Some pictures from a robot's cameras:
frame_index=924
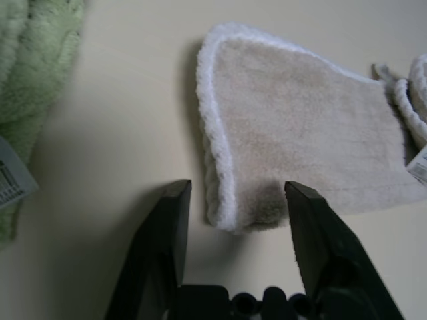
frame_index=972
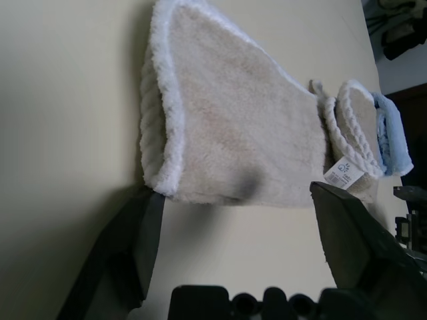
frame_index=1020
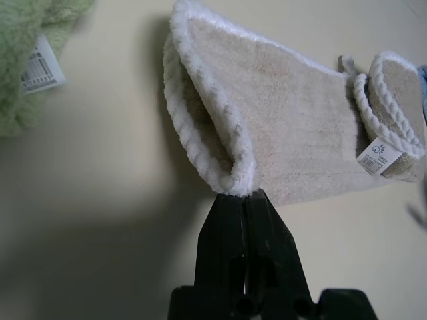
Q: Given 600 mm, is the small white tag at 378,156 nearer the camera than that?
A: yep
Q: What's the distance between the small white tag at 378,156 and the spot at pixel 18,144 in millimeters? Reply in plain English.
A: In the real scene, the small white tag at 378,156 and the spot at pixel 18,144 are separated by 285 mm, point to point.
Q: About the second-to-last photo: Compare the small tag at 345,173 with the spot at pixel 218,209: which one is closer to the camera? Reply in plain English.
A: Between the small tag at 345,173 and the spot at pixel 218,209, the lens is nearest to the spot at pixel 218,209.
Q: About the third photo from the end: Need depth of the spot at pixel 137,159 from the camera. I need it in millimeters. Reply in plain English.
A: From the lens, the spot at pixel 137,159 is about 123 mm away.
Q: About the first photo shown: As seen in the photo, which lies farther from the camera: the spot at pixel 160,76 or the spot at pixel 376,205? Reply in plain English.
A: Of the two, the spot at pixel 160,76 and the spot at pixel 376,205, the farther is the spot at pixel 376,205.
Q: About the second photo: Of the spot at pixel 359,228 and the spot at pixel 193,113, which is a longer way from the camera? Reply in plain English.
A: Of the two, the spot at pixel 359,228 and the spot at pixel 193,113, the farther is the spot at pixel 193,113.
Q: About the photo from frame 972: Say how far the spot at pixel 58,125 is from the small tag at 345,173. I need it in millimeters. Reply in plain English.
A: In the real scene, the spot at pixel 58,125 and the small tag at 345,173 are separated by 261 mm, point to point.
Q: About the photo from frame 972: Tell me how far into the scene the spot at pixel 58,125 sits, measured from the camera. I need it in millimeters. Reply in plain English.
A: The camera sees the spot at pixel 58,125 at a depth of 98 mm.
